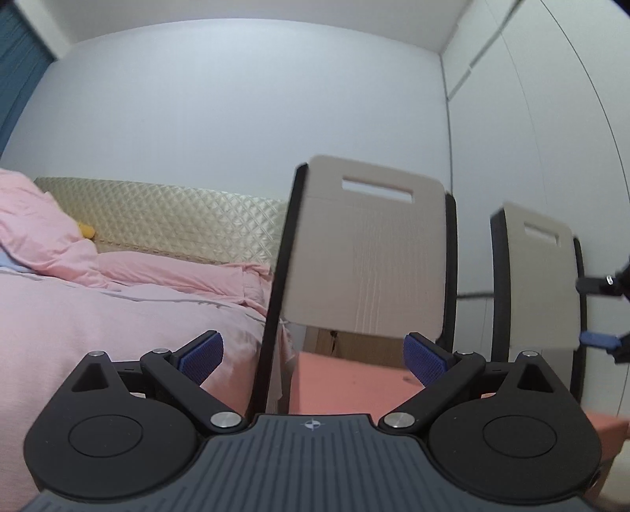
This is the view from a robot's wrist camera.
What is the depth separation between the slot handle at (378, 190) and the point at (495, 102), the farther of the two in centimeters?
around 47.1cm
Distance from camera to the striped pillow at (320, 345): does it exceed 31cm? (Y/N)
The camera can't see the striped pillow from here.
